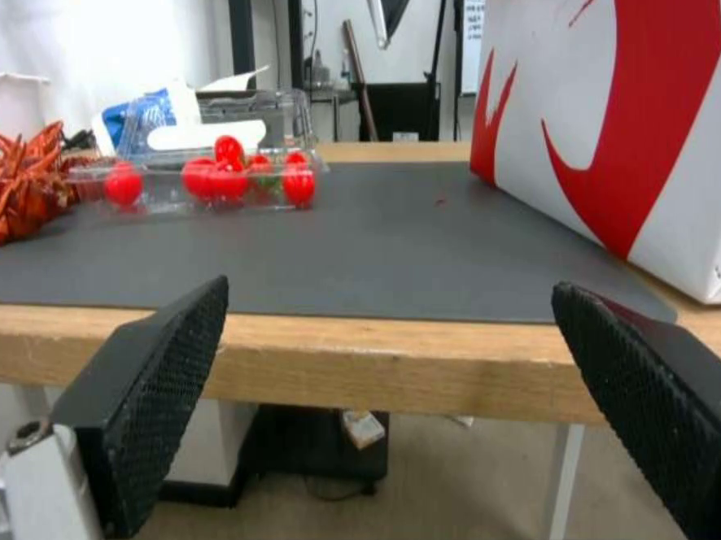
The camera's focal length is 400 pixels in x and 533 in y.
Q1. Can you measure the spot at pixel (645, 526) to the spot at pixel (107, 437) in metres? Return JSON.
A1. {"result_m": 1.37}

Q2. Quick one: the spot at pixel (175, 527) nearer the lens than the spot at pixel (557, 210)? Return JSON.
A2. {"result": false}

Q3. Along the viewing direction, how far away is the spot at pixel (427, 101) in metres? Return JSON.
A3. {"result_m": 2.57}

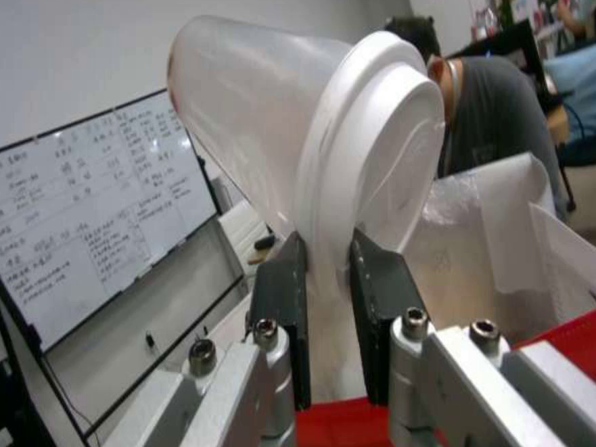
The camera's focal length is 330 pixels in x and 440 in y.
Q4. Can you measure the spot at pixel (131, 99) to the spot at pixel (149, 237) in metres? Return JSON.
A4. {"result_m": 0.82}

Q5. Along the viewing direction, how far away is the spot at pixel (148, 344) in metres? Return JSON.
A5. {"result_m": 2.47}

